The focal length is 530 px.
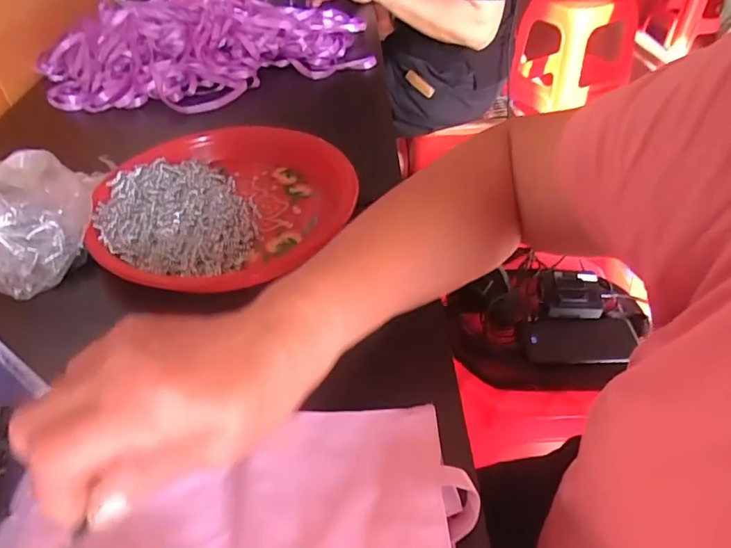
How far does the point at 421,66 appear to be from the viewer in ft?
3.72

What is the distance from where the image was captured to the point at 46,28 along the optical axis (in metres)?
0.80

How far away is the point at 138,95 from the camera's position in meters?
0.69

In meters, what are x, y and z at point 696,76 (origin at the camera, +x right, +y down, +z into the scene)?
(0.151, -0.090, 0.242)

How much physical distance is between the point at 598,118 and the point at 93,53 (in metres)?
0.72

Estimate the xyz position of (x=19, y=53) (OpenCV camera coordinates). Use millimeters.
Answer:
(-479, -306, 734)

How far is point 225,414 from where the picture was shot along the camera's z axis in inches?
8.60

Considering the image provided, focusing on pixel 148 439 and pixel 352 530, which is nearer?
pixel 148 439

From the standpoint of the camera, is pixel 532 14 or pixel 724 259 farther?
pixel 532 14

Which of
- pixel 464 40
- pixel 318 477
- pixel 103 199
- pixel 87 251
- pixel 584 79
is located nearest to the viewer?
pixel 318 477

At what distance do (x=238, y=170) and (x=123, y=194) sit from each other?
4.95 inches

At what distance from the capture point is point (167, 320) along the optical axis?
257mm

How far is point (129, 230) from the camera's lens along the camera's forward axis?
455 millimetres

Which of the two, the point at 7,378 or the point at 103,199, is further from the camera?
the point at 103,199

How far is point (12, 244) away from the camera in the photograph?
1.309 feet

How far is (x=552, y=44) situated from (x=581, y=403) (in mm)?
2046

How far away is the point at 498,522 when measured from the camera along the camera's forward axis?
430 millimetres

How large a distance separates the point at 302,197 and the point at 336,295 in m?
0.25

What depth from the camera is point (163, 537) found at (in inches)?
11.03

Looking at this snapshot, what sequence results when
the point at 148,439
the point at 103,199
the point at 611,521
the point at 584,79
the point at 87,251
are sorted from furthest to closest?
1. the point at 584,79
2. the point at 103,199
3. the point at 87,251
4. the point at 611,521
5. the point at 148,439

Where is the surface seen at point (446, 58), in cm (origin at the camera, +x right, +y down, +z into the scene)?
(16.9, -45.2, 110.9)

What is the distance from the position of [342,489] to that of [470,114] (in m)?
1.09

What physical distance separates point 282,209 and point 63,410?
31.2 centimetres
